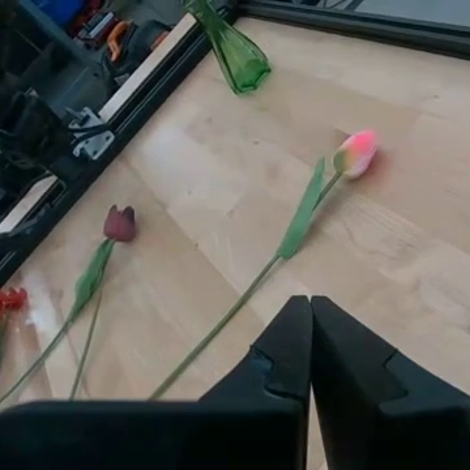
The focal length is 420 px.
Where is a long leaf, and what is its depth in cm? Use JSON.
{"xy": [300, 222], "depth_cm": 39.3}
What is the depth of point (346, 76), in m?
0.466
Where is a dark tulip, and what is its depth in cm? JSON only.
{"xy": [120, 223], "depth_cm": 52.3}
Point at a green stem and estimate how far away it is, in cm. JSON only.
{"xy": [196, 351], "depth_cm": 39.1}
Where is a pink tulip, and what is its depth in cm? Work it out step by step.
Pixel: (358, 149)
Edges: (344, 174), (369, 131)
Apparent size = √((369 - 344)² + (174 - 131)²) = 50 px
Real size ≈ 4.3 cm
Depth = focal length · real size / apparent size = 420 · 4.3 / 50 = 36.1 cm
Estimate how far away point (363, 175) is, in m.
0.386
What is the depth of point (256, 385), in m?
0.061
